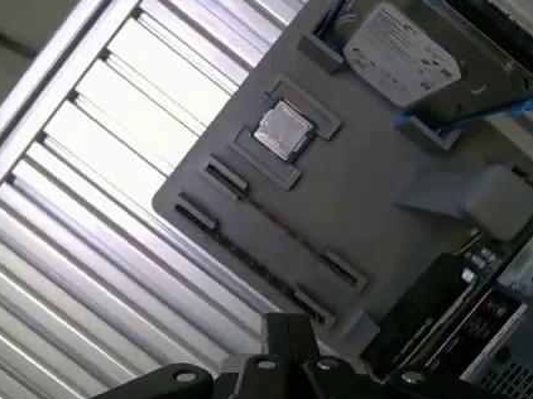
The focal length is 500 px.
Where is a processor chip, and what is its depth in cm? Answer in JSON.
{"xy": [283, 129], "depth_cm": 35.5}
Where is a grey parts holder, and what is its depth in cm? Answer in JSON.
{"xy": [287, 191], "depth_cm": 36.8}
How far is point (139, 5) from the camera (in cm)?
36.7
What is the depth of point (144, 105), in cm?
37.1
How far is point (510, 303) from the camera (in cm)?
33.9
